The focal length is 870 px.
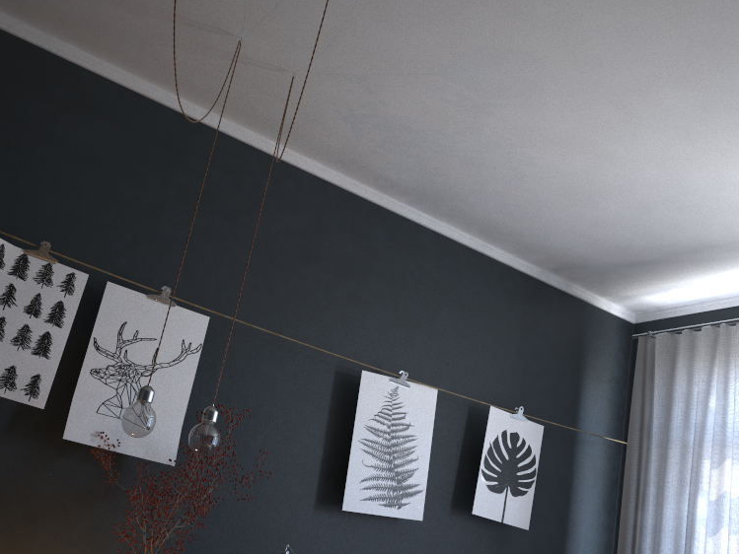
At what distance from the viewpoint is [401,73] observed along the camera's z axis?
3.46 metres

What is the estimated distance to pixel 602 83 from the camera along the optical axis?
10.7 ft

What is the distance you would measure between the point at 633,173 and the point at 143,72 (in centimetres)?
218

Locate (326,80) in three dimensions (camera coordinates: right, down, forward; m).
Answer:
(-0.18, -0.80, 3.61)

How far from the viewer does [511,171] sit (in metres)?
4.03

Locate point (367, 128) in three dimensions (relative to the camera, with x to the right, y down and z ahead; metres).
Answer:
(-0.01, -0.66, 3.92)

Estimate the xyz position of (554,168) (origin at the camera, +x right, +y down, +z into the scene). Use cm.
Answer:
(84, -49, 393)

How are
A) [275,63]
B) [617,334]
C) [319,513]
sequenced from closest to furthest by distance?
[275,63] < [319,513] < [617,334]

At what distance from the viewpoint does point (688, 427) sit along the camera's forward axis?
4.73 m

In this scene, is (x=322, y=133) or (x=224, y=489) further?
(x=322, y=133)

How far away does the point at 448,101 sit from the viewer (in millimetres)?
3576

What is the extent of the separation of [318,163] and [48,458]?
184 cm

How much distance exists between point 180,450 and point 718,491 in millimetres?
2724

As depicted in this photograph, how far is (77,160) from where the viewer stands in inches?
145

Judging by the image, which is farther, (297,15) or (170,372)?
(170,372)

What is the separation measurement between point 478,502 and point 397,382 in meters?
0.77

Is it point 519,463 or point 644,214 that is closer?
point 644,214

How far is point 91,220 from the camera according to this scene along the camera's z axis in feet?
12.1

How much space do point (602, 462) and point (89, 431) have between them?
3054 mm

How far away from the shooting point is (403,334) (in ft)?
14.7

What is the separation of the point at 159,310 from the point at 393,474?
4.50ft

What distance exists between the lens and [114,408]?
3.49 m

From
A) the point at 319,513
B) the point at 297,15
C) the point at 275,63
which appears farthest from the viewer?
the point at 319,513
